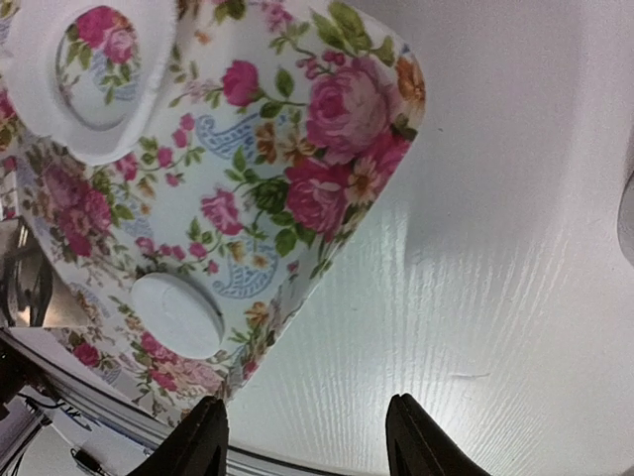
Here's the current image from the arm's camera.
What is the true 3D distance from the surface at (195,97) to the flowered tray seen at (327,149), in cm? 5.1 centimetres
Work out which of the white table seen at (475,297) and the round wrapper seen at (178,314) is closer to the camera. the white table
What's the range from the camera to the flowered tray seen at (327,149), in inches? 4.2 inches
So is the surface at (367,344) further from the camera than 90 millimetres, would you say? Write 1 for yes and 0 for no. 1
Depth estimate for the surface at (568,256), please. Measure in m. 0.100 metres
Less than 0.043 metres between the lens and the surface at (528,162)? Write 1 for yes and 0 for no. 0
